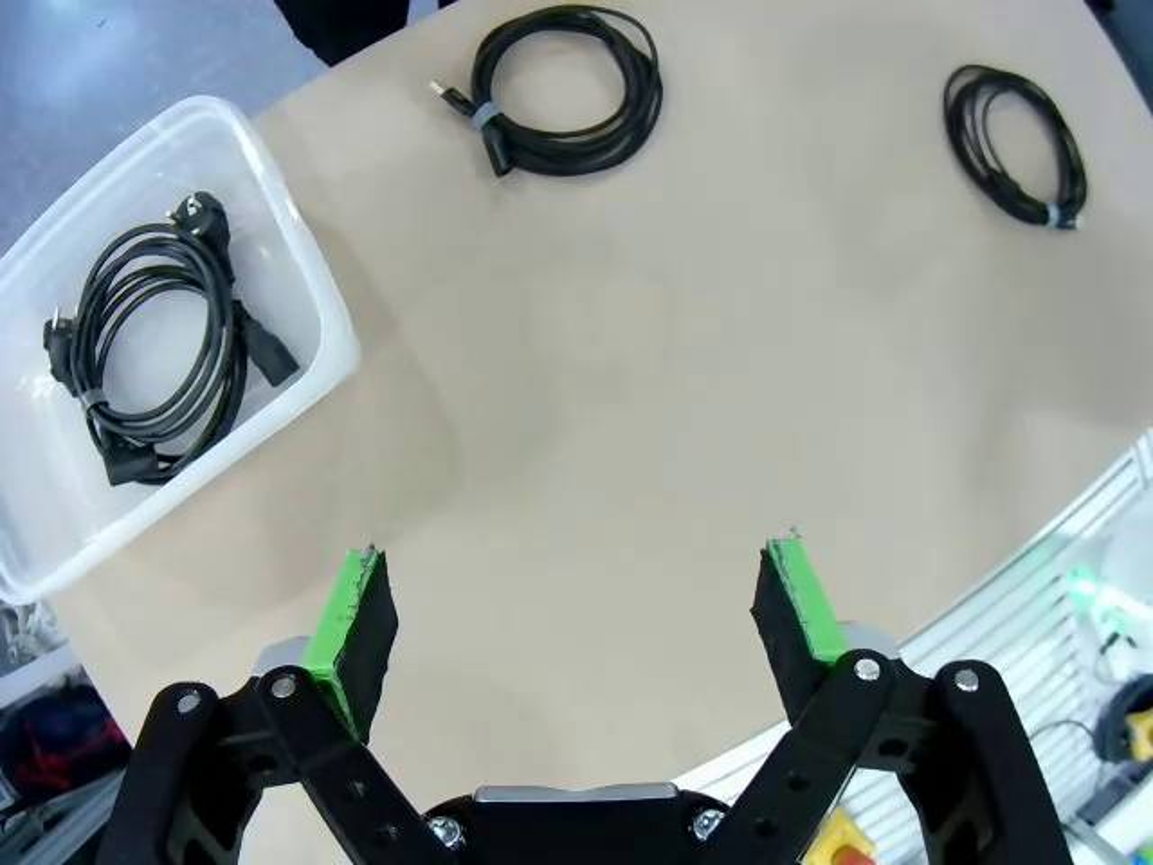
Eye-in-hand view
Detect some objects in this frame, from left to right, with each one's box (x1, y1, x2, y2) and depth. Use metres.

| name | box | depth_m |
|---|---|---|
| clear plastic bin | [0, 97, 359, 604] | 0.407 |
| coiled black cable | [43, 193, 299, 485] | 0.399 |
| coiled black cable | [432, 5, 663, 177] | 0.419 |
| white slatted rack | [676, 432, 1153, 865] | 0.608 |
| coiled black cable | [944, 65, 1088, 229] | 0.424 |

